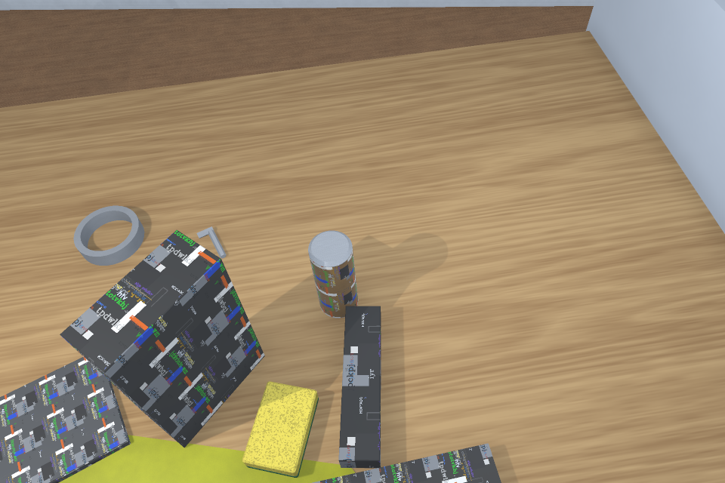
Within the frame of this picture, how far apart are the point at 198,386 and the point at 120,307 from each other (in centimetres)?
15.2

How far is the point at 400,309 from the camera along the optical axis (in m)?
0.760

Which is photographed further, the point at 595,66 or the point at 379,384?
the point at 595,66

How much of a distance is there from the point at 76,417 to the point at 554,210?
0.711 meters

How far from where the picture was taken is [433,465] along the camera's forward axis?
2.029 feet

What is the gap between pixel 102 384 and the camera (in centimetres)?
70.4

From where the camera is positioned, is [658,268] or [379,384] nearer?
[379,384]

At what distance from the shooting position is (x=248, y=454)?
0.629m

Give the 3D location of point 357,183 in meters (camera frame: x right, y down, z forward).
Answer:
(-0.008, -0.093, 0.898)

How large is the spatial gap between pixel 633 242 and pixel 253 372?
56.5 centimetres

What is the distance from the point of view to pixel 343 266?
65.9 cm

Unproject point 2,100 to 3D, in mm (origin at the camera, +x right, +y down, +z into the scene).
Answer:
(-1501, -587, 2326)

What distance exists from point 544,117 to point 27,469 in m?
0.910

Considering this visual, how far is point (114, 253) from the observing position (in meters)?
0.810

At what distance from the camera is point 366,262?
0.808m

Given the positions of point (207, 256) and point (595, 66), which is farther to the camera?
point (595, 66)

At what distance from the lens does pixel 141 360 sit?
1.688 ft
